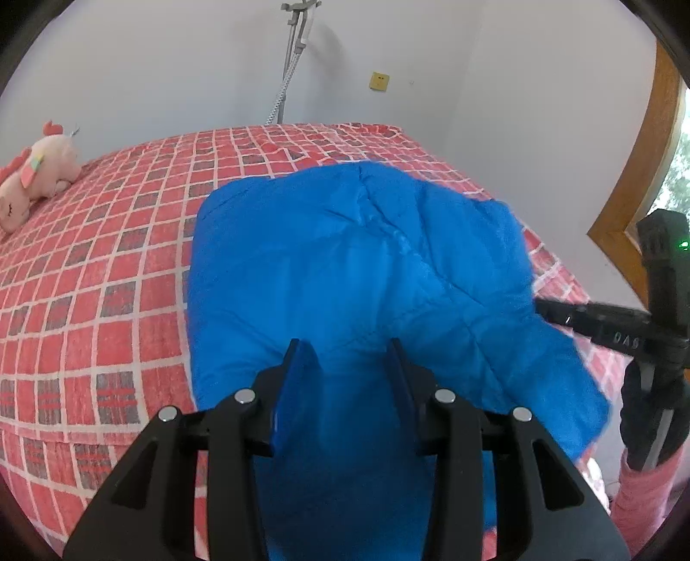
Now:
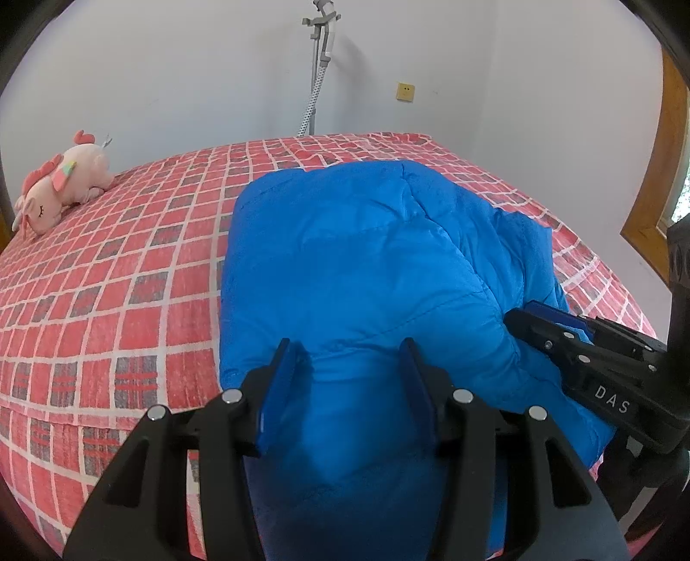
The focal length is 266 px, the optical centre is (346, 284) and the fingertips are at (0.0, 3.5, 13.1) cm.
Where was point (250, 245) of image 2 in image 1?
[214, 254]
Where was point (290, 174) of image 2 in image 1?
[251, 182]
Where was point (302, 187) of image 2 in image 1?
[263, 195]
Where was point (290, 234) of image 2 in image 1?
[253, 241]
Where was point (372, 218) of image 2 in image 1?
[329, 224]
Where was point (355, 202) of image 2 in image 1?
[312, 208]
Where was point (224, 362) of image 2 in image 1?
[199, 375]
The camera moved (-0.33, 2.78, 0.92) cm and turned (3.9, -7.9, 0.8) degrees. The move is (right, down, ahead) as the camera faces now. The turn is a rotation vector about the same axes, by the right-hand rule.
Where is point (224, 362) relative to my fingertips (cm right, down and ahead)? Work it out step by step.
In image 1: (199, 375)
Lens distortion: too large to triangulate
Estimated depth ~ 11.5 cm
Right of the camera ~ -5.9 cm
Down from the camera ~ 3.8 cm
From the fingertips = (right, down, depth) - fingertips = (-5.9, 3.8, 11.5) - (0.0, 3.5, 13.1) = (-5.9, 0.3, -1.6) cm
Between the fingers? no
